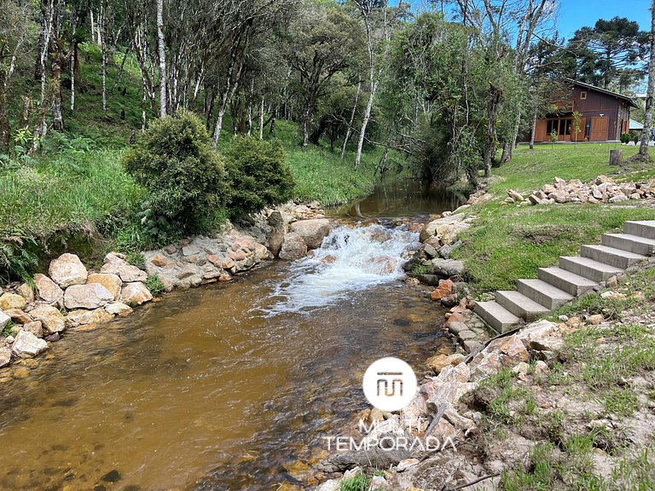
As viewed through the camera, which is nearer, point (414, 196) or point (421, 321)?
point (421, 321)

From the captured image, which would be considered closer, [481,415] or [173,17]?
[481,415]

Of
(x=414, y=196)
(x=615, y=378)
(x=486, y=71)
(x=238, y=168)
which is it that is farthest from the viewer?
(x=414, y=196)

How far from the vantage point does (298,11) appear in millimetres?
18016

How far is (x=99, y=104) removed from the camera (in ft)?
68.6

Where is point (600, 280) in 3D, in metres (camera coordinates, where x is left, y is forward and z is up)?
(-4.26, 5.96, -0.54)

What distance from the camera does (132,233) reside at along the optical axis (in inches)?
373

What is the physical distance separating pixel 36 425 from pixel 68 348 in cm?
215

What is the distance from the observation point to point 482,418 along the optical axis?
3398 mm

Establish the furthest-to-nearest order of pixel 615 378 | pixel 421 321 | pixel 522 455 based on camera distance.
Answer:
1. pixel 421 321
2. pixel 615 378
3. pixel 522 455

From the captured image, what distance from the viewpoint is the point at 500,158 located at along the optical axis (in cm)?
2750

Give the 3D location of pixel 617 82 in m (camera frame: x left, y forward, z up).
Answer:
(-40.59, 53.50, 22.83)

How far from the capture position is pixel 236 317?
7754 mm

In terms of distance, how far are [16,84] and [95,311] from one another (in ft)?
53.2

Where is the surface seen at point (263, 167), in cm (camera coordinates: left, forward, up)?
(196, 1183, 241)

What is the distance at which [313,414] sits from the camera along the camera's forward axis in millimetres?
4746

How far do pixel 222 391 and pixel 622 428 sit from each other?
14.4ft

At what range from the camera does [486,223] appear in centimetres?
1066

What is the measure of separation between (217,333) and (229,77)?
541 inches

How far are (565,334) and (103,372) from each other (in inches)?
249

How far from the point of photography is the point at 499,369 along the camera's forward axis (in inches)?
168

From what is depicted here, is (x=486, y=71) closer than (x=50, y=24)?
No

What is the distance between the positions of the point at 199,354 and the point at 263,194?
6519mm
